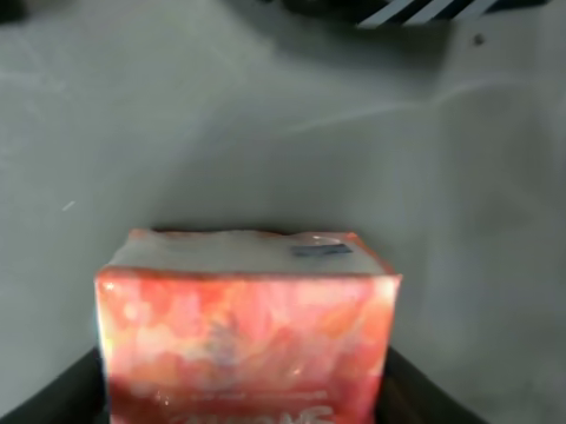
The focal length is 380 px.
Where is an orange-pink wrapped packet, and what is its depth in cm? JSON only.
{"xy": [247, 324], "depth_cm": 6.6}
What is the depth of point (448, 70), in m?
0.09
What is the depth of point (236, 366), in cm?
6.8
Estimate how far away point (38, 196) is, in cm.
8.8
